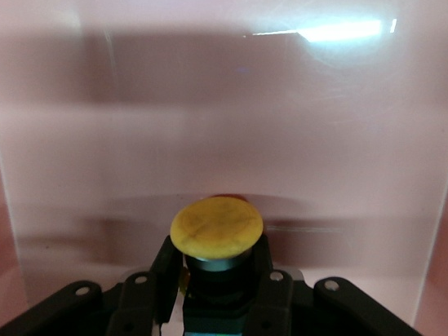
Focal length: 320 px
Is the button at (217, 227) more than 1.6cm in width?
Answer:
Yes.
